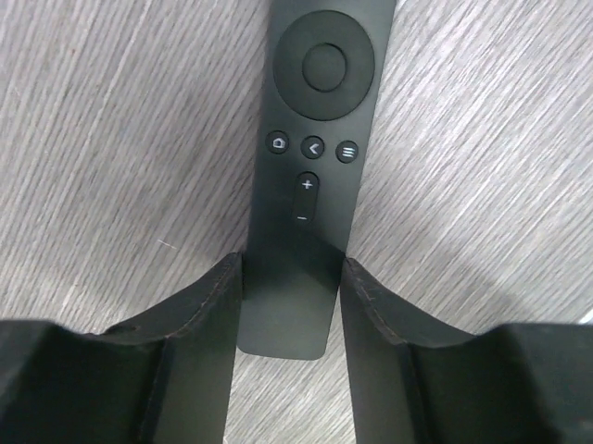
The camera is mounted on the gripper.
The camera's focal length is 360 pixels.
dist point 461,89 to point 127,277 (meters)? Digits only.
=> 0.153
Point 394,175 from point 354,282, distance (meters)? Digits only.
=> 0.050
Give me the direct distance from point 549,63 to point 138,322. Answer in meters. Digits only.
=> 0.157
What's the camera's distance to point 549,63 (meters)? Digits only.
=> 0.129
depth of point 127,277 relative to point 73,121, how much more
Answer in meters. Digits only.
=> 0.023
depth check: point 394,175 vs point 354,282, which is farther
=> point 394,175
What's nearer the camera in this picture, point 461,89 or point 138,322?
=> point 138,322
